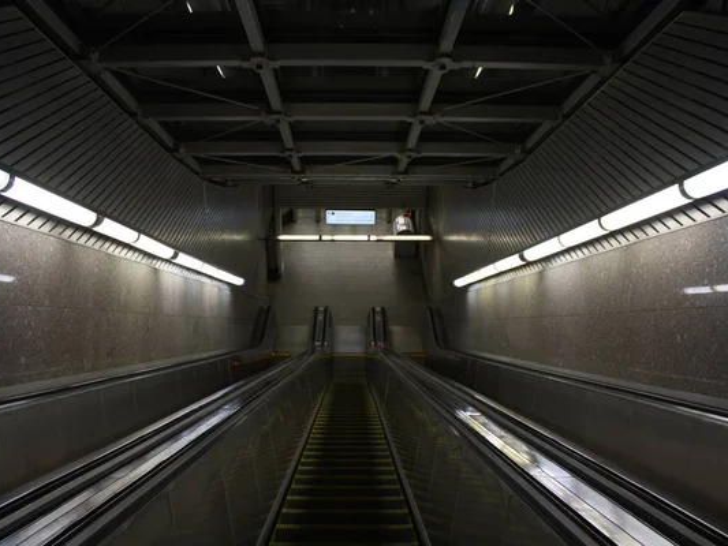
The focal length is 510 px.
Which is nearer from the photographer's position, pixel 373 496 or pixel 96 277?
pixel 373 496

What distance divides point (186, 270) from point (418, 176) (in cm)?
459

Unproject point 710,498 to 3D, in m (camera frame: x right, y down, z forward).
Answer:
(2.26, 1.48, 3.36)

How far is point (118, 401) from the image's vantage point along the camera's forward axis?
5.49 m

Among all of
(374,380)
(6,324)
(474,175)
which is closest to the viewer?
(6,324)

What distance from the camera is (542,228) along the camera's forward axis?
7.21 meters

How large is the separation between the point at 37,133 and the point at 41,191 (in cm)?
58

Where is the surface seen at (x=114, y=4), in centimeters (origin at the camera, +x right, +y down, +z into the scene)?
(-217, -234, 434)

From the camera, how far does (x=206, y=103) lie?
19.5ft

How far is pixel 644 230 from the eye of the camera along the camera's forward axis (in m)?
5.18

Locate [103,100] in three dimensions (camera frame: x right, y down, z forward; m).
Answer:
(-2.69, -1.78, 5.14)

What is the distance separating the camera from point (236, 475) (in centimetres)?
282

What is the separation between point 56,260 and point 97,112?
1601 mm

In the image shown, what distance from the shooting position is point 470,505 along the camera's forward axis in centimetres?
235

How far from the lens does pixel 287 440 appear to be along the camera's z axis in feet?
16.0

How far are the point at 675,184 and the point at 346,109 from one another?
342 centimetres

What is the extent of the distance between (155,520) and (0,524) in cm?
47

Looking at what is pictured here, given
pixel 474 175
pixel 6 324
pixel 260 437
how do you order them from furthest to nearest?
pixel 474 175
pixel 6 324
pixel 260 437

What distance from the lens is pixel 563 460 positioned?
2643mm

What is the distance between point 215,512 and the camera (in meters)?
2.33

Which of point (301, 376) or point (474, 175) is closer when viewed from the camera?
point (301, 376)

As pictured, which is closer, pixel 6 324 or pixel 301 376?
pixel 6 324

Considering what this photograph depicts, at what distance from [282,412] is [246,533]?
1.88m
